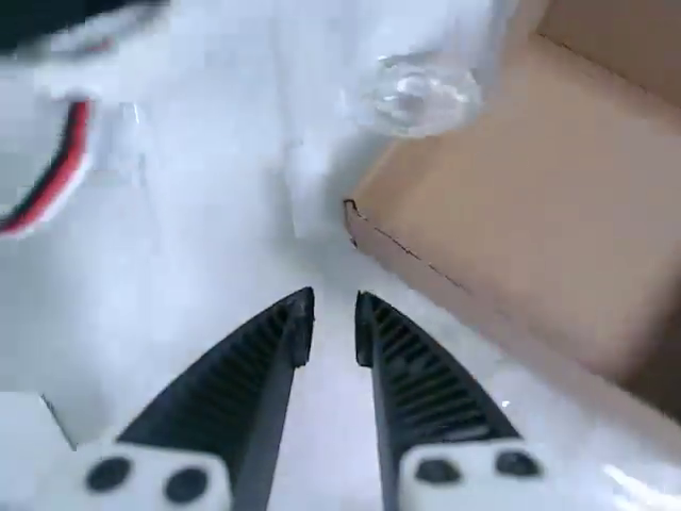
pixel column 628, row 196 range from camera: 23.6cm
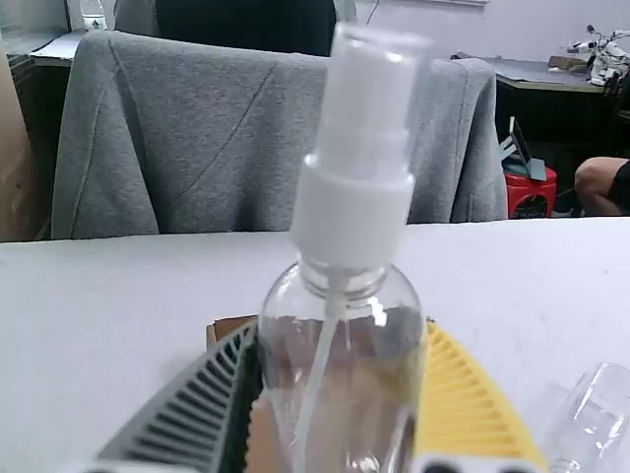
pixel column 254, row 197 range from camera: 47.2cm
